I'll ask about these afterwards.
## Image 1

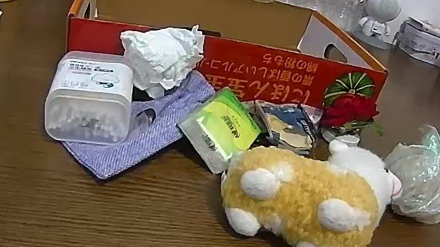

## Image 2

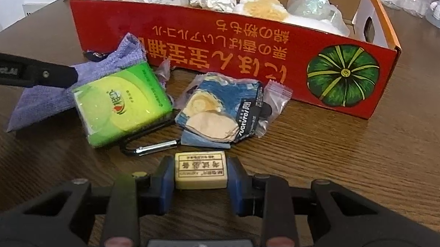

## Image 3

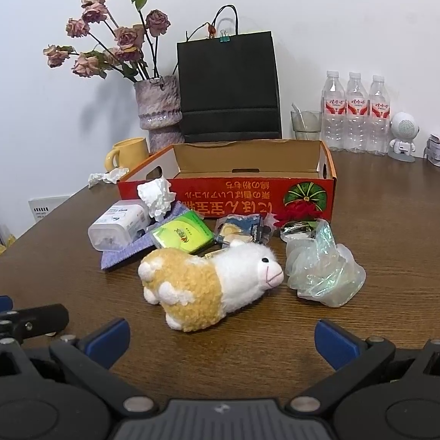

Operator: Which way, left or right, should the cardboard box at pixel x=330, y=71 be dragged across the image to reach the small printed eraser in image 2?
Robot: left
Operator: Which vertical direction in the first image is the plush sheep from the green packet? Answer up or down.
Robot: down
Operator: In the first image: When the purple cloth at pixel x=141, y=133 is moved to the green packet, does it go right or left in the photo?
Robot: right
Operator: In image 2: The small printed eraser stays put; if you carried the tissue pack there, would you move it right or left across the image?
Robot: right
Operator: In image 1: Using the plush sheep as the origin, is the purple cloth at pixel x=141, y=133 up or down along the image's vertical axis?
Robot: up
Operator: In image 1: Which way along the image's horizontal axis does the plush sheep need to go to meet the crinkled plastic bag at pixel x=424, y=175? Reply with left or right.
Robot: right
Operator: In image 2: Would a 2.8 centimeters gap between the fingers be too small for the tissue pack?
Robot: yes
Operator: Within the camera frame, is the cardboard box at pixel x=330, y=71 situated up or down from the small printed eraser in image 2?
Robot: up
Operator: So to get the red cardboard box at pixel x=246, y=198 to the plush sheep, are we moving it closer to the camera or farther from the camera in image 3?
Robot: closer
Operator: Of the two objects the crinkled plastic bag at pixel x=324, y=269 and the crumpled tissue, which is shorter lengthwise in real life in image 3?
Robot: crumpled tissue
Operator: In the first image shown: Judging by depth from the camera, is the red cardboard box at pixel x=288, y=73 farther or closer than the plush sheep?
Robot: farther
